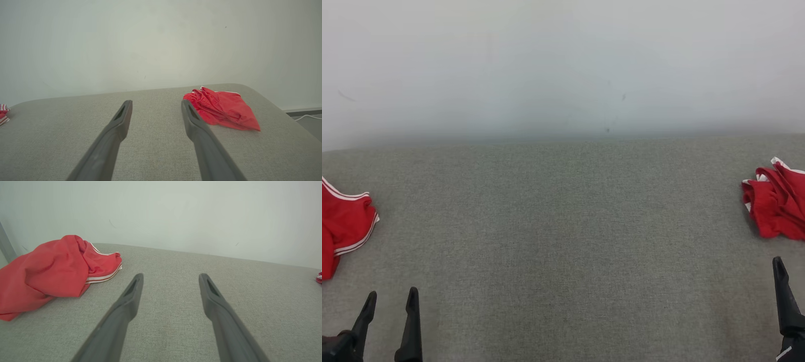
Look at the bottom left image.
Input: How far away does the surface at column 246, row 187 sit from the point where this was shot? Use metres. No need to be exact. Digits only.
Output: 0.48
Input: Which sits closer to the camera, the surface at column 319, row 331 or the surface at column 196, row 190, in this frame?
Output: surface at column 319, row 331
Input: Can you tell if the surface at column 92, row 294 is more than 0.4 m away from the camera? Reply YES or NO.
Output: NO
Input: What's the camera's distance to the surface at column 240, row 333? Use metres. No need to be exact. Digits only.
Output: 0.06
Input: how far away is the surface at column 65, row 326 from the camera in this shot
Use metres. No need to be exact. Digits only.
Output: 0.22
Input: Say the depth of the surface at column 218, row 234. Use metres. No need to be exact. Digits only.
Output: 0.59
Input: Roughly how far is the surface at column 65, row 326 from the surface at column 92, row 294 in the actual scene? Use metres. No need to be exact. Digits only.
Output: 0.07
